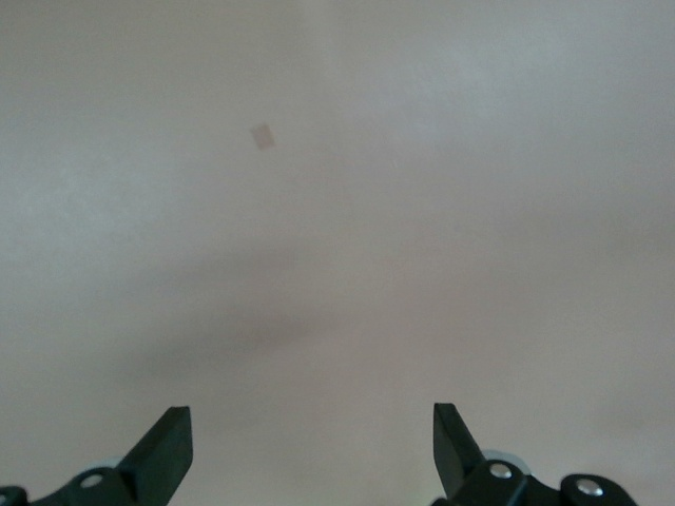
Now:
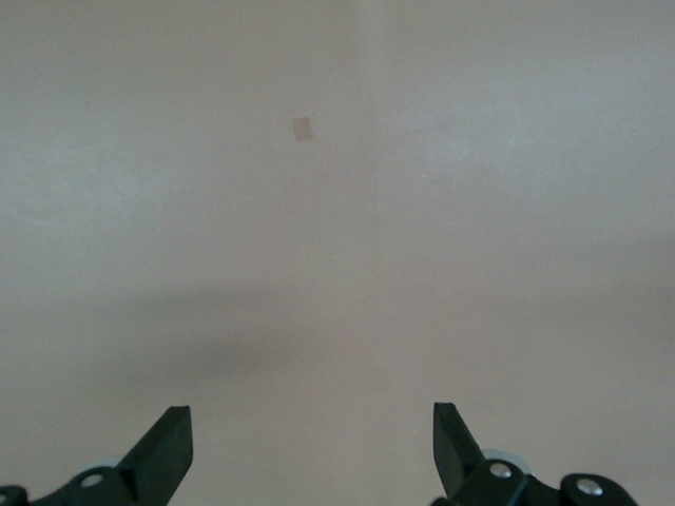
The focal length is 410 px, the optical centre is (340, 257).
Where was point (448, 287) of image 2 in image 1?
[438, 270]
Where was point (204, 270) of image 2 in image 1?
[193, 292]
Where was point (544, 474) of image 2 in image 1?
[559, 434]
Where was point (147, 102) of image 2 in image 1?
[102, 136]
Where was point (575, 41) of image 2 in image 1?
out of view
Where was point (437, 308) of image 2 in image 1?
[429, 293]
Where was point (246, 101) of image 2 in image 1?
[200, 118]
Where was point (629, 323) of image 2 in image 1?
[627, 277]
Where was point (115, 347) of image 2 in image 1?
[125, 377]
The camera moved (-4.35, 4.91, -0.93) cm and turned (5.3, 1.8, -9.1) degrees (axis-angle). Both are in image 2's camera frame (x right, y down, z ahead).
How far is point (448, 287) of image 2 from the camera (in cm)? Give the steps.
In image 1: (438, 270)
Lens distortion: small
With the camera's turn undone = (438, 270) rotated by (-5.3, -1.8, 9.1) degrees = (419, 322)
Disparity in y = 322 - 287 = 35 px
Pixels from centre = 322 - 257 = 65 px
Depth = (focal length · move down - pixels from centre · move ahead) / disparity = (410 · 4.91 - 65 · (-0.93)) / 35 = (2013.1 - (-60.45)) / 35 = 2073.55 / 35 = 59.2 cm
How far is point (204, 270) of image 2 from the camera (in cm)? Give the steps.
In image 1: (193, 292)
Lens distortion: small
With the camera's turn undone = (193, 292) rotated by (-5.3, -1.8, 9.1) degrees = (170, 306)
Disparity in y = 306 - 270 = 36 px
Pixels from centre = 306 - 257 = 49 px
Depth = (focal length · move down - pixels from centre · move ahead) / disparity = (410 · 4.91 - 49 · (-0.93)) / 36 = (2013.1 - (-45.57)) / 36 = 2058.67 / 36 = 57.2 cm
